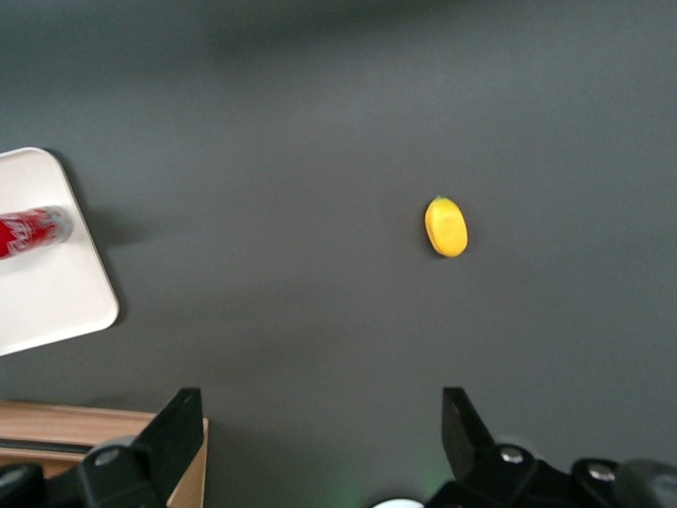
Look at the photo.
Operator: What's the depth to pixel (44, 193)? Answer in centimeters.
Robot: Somewhere near 54.4 cm.
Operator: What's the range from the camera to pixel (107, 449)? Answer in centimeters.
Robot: That's 10.3 cm.
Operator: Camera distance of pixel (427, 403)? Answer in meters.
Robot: Somewhere near 0.655 m.
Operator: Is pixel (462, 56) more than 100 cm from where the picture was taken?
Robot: no
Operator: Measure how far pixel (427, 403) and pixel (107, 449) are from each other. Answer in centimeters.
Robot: About 61.7 cm, straight-line.
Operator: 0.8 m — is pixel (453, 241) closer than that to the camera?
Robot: yes
